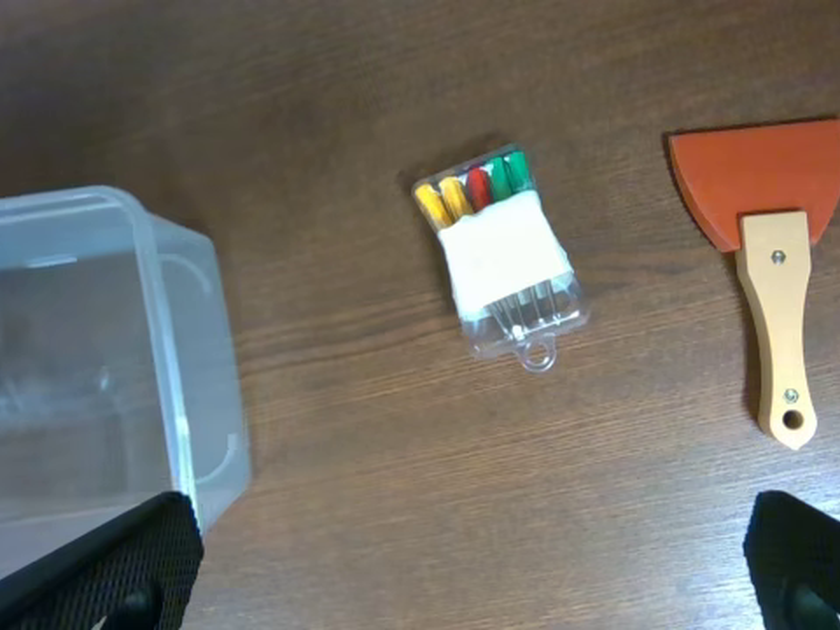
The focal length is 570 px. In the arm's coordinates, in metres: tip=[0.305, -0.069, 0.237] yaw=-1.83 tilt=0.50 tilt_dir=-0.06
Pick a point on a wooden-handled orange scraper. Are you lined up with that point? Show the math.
Wooden-handled orange scraper: pixel (758, 174)
Going straight down, the gripper lands at: (510, 397)
Offset right in the picture ≈ 0.142 m
Offset up in the picture ≈ 0.130 m
Picture right, in the arm's axes = (cos(yaw), sin(yaw)) = (cos(-1.83), sin(-1.83)) = (-0.256, -0.967)
Picture up, in the arm's axes = (-sin(yaw), cos(yaw)) = (0.967, -0.256)
Move = offset right · picture right + offset up · picture up = 0.142 · (-0.256, -0.967) + 0.130 · (0.967, -0.256) = (0.089, -0.171) m
Target = tip + move = (0.305, -0.069) + (0.089, -0.171) = (0.394, -0.240) m
Length of the move = √(0.089² + (-0.171)²) = 0.193 m
Lined up (within 0.02 m)? 0.193 ≥ 0.02, so no
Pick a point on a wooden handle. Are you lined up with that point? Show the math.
Wooden handle: pixel (774, 254)
Going straight down, the gripper lands at: (510, 397)
Offset right in the picture ≈ 0.147 m
Offset up in the picture ≈ 0.082 m
Picture right, in the arm's axes = (cos(yaw), sin(yaw)) = (cos(-1.83), sin(-1.83)) = (-0.256, -0.967)
Picture up, in the arm's axes = (-sin(yaw), cos(yaw)) = (0.967, -0.256)
Move = offset right · picture right + offset up · picture up = 0.147 · (-0.256, -0.967) + 0.082 · (0.967, -0.256) = (0.042, -0.163) m
Target = tip + move = (0.305, -0.069) + (0.042, -0.163) = (0.347, -0.232) m
Length of the move = √(0.042² + (-0.163)²) = 0.168 m
Lined up (within 0.02 m)? 0.168 ≥ 0.02, so no
